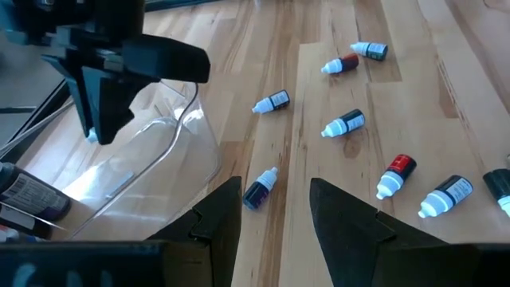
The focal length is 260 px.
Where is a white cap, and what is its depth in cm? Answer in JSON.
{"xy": [392, 182], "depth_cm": 23.0}
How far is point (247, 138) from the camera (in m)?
0.318
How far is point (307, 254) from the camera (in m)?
0.223
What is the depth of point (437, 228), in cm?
21.4
